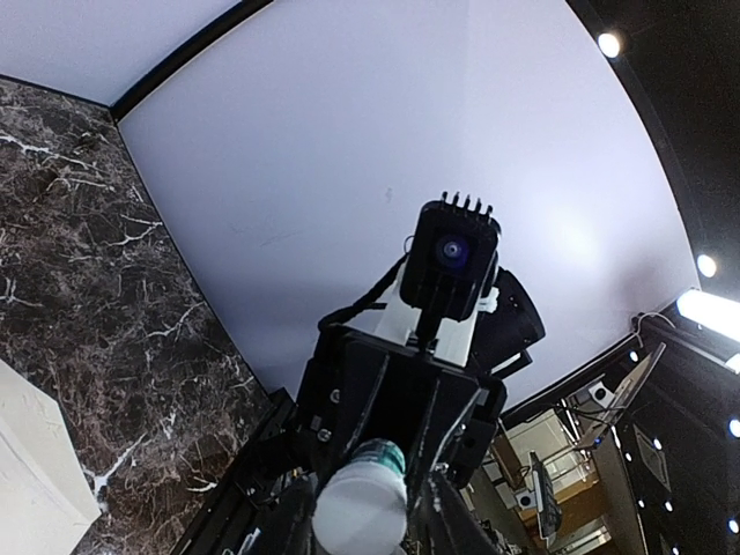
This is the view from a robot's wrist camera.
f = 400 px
Quick one: lateral offset from the jaws to the white cap at (361, 505) (centimetres)? 0.2 cm to the left
What distance is the white cap at (361, 505) from the camera at (centimetres)? 8.6 cm
